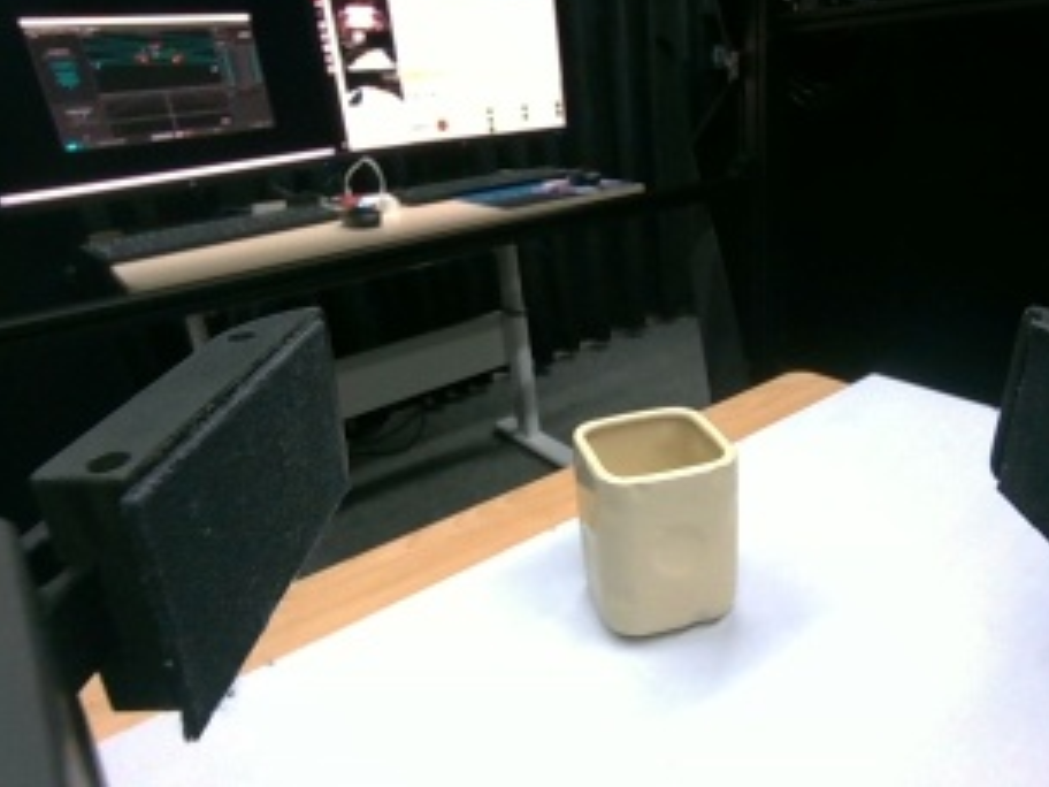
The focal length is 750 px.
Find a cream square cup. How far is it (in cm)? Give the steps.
Location: (653, 453)
Endpoints: (651, 412), (669, 629)
Size in pixels = sqrt((669 - 651)^2 + (629 - 412)^2) = 218 px
Real size: about 12.8 cm
Depth = focal length * real size / size in pixels = 750 * 12.8 / 218 = 44.0 cm
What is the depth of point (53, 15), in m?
1.26
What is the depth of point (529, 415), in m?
2.07
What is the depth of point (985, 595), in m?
0.45
